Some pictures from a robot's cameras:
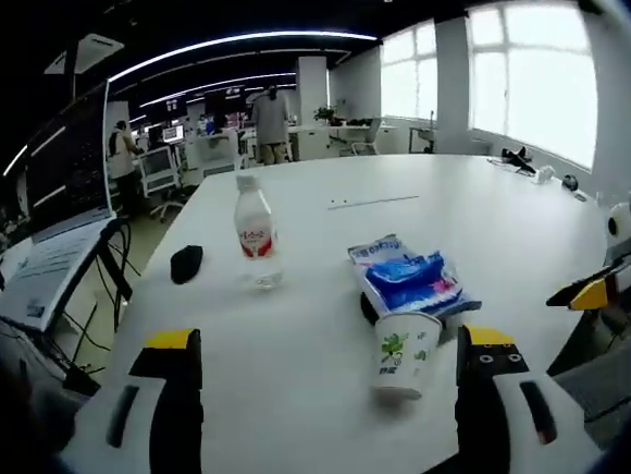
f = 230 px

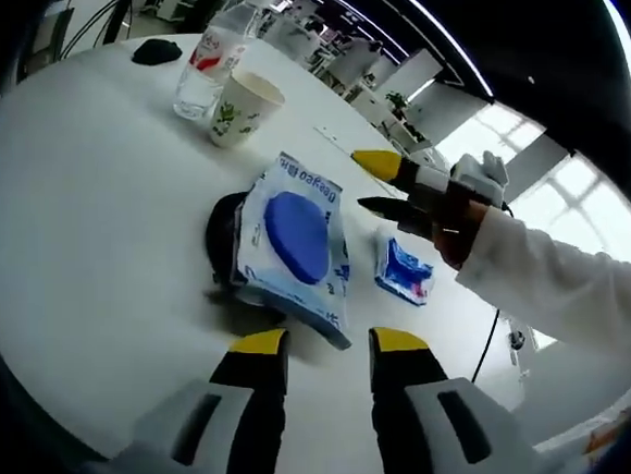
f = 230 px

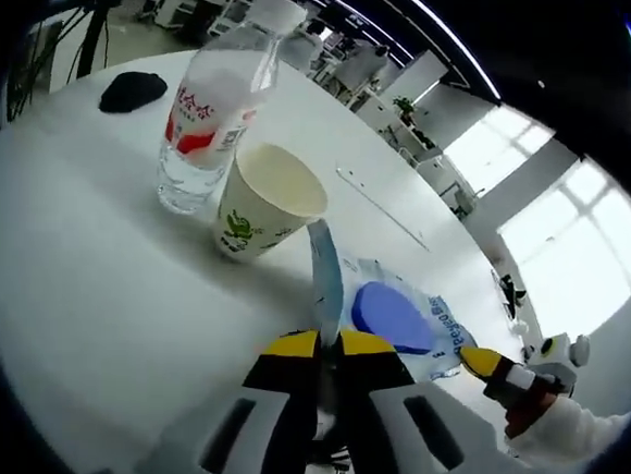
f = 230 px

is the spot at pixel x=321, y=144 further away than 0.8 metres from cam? no
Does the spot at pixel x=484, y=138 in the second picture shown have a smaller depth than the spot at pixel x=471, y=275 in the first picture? no
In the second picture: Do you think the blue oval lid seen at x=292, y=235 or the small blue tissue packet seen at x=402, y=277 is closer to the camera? blue oval lid
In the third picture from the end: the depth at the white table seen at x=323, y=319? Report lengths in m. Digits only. 0.294
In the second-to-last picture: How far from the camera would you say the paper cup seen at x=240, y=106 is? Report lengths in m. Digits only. 0.198
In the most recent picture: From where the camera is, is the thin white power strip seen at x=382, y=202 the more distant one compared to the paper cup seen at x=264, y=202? yes
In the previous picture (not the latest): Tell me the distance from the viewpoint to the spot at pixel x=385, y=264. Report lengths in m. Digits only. 0.303
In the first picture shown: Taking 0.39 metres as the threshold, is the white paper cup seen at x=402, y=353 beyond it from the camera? no
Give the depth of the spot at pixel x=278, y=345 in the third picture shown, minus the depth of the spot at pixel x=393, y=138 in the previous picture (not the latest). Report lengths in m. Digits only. -3.078
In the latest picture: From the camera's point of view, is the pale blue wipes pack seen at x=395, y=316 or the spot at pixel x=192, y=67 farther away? pale blue wipes pack seen at x=395, y=316
